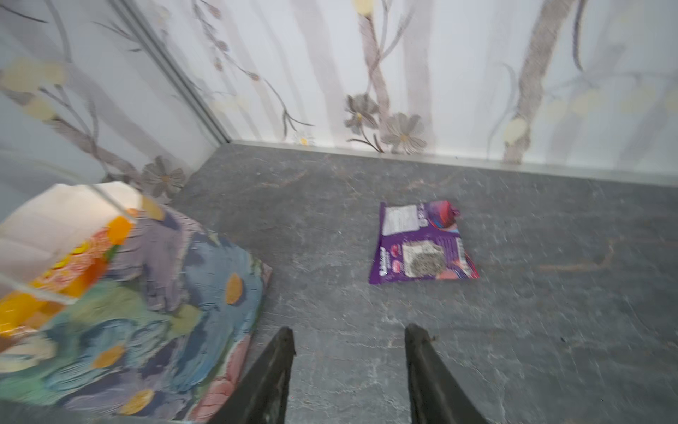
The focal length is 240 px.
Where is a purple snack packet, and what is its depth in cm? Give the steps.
Position in the image: (420, 248)
Endpoints: (419, 203), (423, 279)
Size in the image = sqrt((423 - 419)^2 + (279 - 203)^2) = 76 px
Actual size ≈ 11.6 cm
Depth = focal length * actual size / size in the image = 240 * 11.6 / 76 = 36.6 cm
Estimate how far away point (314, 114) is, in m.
0.592
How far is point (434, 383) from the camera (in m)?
0.064
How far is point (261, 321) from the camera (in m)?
0.396
